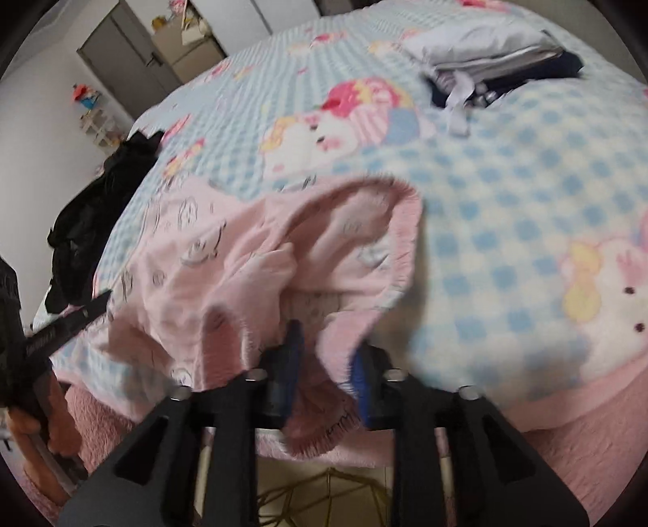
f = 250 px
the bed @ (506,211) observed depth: 13.9 centimeters
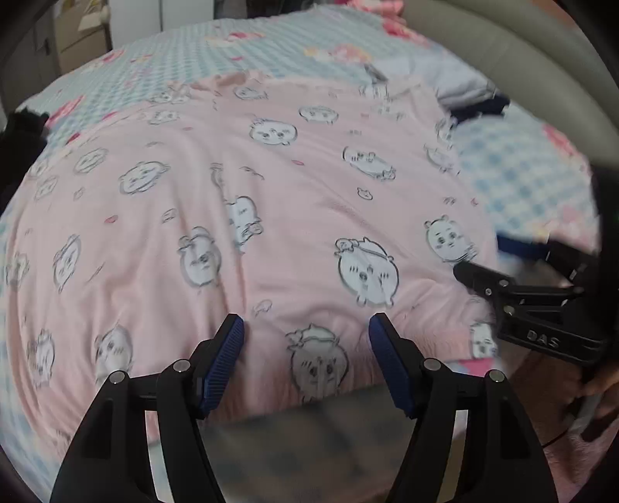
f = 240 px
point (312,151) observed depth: 18.2 centimeters
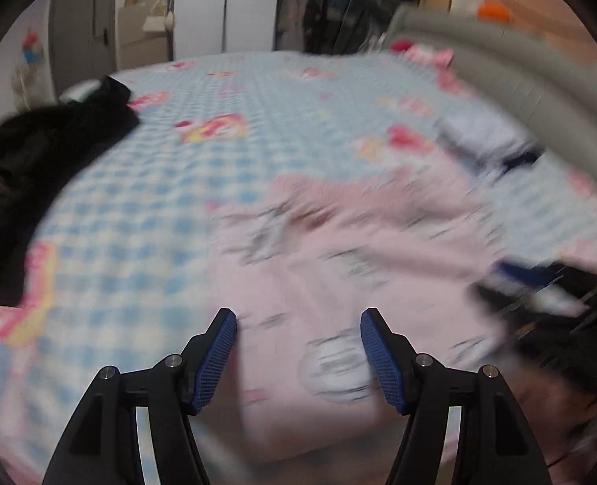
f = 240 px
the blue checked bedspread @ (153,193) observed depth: 19.5 centimeters
